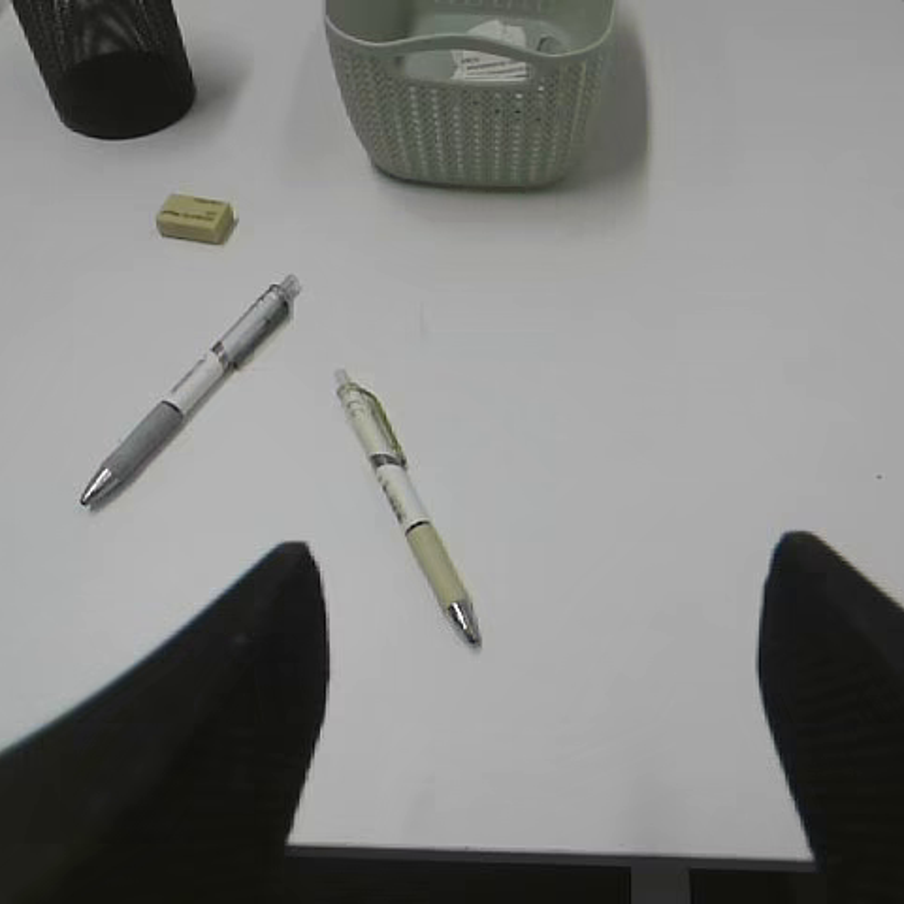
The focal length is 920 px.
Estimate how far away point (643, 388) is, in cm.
43.5
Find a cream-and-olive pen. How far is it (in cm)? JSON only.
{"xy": [364, 413], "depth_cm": 40.8}
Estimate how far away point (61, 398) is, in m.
0.41
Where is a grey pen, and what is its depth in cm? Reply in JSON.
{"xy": [268, 311], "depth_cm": 44.1}
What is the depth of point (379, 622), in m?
0.36
